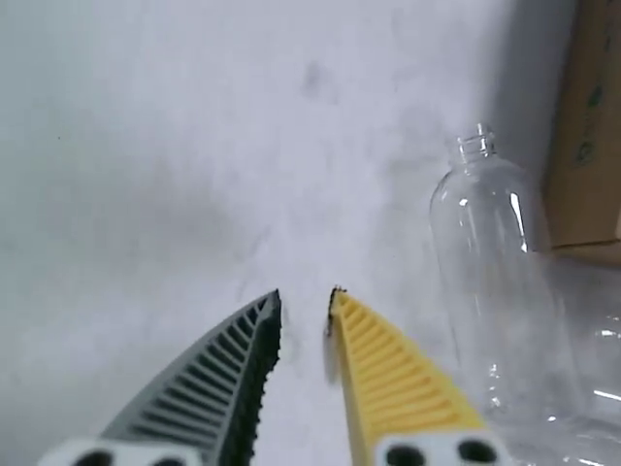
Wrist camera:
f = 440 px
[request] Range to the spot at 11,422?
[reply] The spot at 11,422 has a depth from the camera of 17.6 centimetres.
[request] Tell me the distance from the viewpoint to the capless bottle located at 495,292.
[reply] The distance between the lens and the capless bottle located at 495,292 is 18.8 centimetres.
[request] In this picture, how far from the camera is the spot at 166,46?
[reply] In this image, the depth of the spot at 166,46 is roughly 19.2 centimetres.
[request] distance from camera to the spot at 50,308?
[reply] The distance between the lens and the spot at 50,308 is 18.1 centimetres.
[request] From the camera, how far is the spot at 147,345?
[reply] The camera is separated from the spot at 147,345 by 18.1 centimetres.
